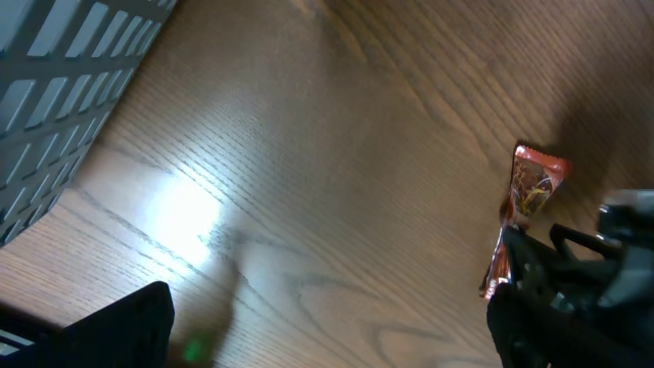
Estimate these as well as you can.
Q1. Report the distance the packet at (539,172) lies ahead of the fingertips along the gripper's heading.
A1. Roughly 23.6 centimetres ahead of the tips.

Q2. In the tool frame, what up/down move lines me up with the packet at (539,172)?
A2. You'd move 6.4 centimetres down.

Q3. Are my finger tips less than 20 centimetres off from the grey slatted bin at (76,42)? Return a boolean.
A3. true

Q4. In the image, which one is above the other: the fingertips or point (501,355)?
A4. In the image, the fingertips are above point (501,355).

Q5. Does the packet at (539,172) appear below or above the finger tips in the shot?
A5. In the shot, the packet at (539,172) is above the finger tips.

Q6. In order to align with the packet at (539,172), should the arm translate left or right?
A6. I'd say right.

